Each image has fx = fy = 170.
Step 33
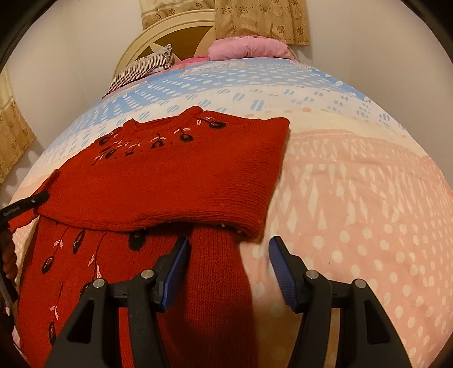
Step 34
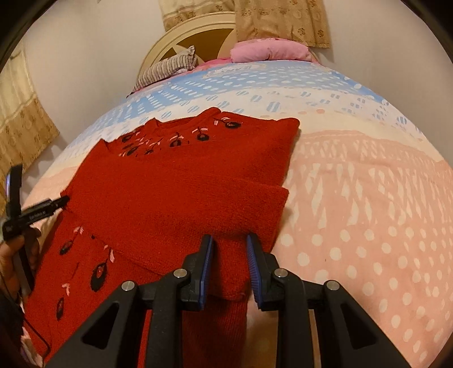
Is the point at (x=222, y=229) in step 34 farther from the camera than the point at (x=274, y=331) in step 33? Yes.
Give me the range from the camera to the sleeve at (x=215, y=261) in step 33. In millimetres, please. About 101 mm.
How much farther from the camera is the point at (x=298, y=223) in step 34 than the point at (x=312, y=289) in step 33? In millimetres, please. 61 mm.
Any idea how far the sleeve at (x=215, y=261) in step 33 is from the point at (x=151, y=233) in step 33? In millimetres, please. About 61 mm.
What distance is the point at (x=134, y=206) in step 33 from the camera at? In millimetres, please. About 135 mm.
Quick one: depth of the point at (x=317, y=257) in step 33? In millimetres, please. About 102 mm.
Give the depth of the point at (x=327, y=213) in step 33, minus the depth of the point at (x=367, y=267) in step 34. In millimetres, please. 43 mm.
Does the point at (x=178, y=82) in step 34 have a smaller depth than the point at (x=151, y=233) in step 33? No.
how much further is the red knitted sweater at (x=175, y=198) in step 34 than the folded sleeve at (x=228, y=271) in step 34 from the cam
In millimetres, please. About 40 mm.
